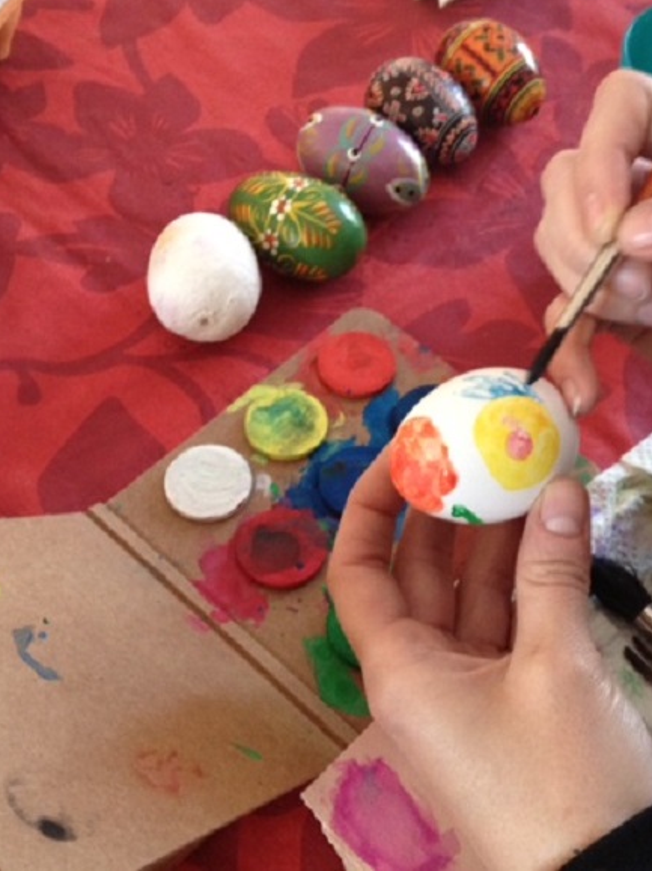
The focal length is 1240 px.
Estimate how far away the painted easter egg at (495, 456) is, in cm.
35.5
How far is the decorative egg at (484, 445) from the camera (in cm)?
35.5
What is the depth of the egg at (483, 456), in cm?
35.5
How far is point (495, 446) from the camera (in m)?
0.333
